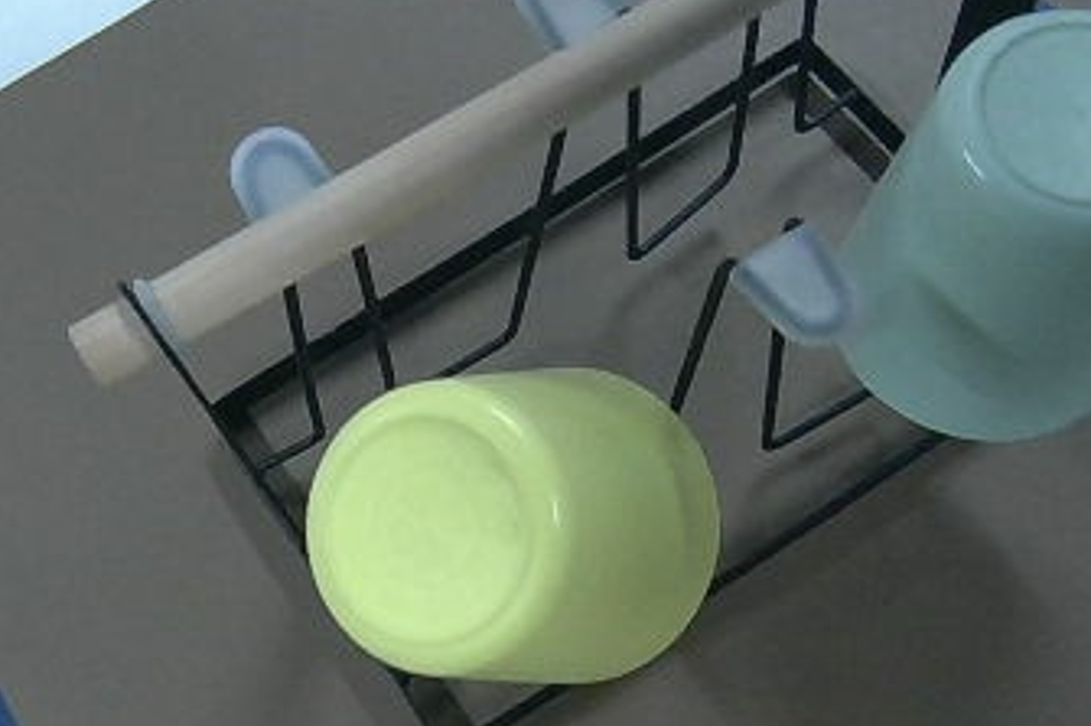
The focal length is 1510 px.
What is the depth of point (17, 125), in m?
0.533
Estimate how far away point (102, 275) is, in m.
0.509
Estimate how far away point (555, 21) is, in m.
0.334
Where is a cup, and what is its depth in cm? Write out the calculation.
Position in the image: (512, 525)
Endpoints: (512, 372), (512, 678)
Size in the image = 678 - 372 = 306 px
Actual size ≈ 6.2 cm
Distance = focal length · actual size / size in the image = 1510 · 6.2 / 306 = 30.6 cm
